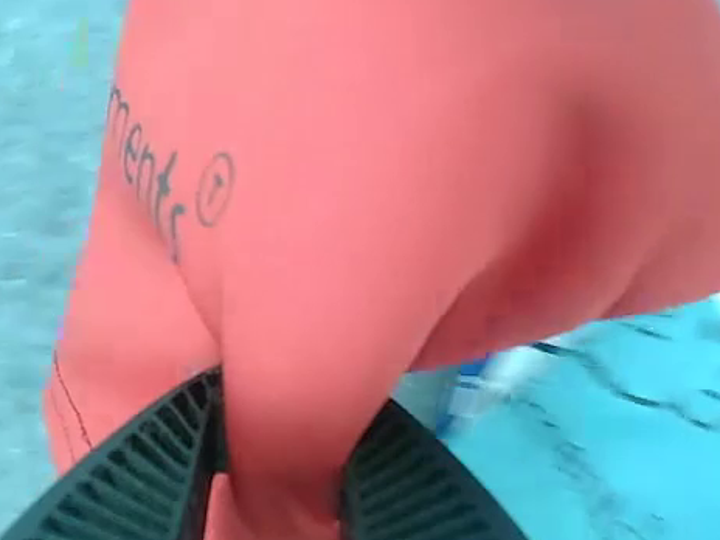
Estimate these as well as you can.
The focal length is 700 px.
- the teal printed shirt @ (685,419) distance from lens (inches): 11.2
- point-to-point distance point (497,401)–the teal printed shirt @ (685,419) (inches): 2.9
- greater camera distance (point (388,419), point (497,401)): point (497,401)
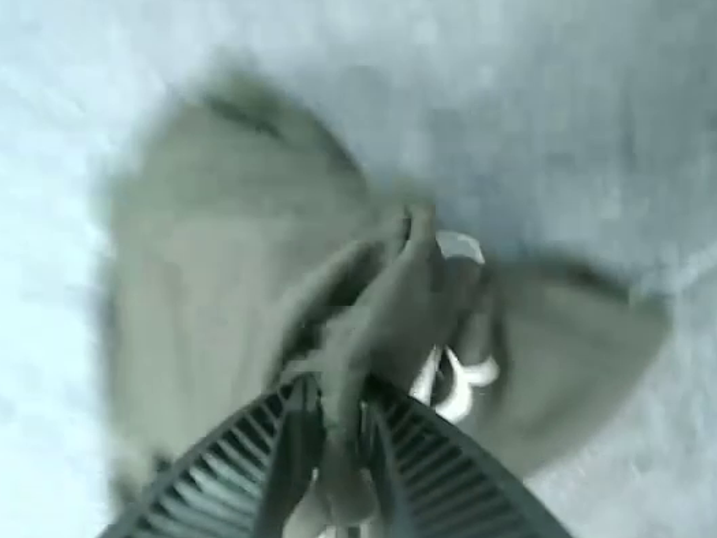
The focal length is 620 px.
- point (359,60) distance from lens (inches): 8.4
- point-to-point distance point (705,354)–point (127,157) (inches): 8.7
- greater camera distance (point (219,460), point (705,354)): point (705,354)
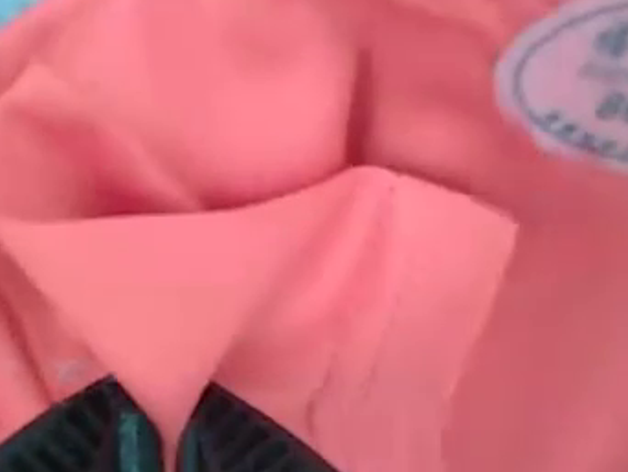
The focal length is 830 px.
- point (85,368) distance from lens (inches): 5.2
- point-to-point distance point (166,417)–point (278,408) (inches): 0.9
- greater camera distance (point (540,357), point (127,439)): point (540,357)
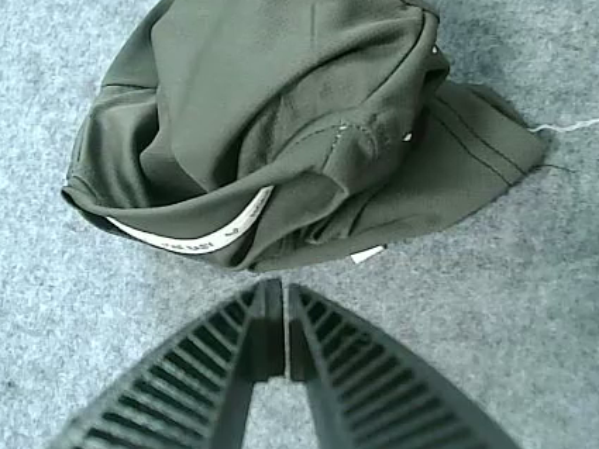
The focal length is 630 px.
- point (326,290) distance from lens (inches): 10.3
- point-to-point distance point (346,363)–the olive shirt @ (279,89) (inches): 4.4
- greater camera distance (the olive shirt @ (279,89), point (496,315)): point (496,315)
